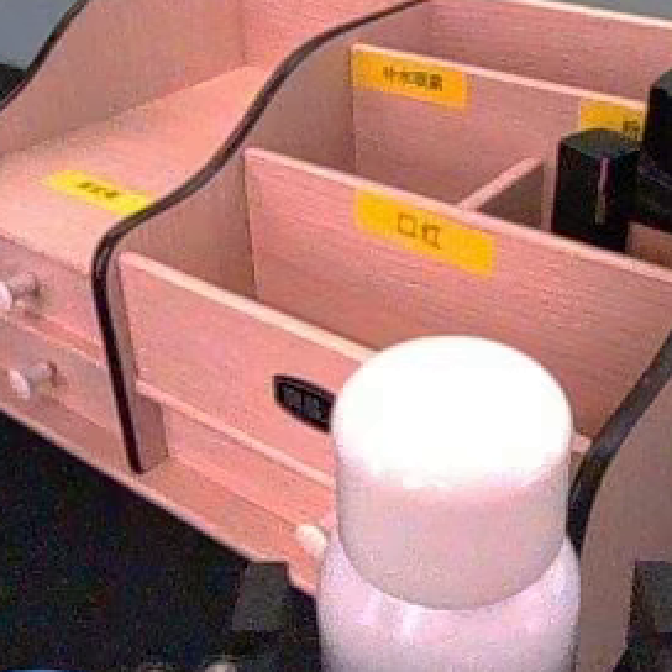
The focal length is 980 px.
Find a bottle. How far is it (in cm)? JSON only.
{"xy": [448, 584], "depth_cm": 13.8}
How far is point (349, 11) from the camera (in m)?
0.416
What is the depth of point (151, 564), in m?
0.305
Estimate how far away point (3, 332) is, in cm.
36.7
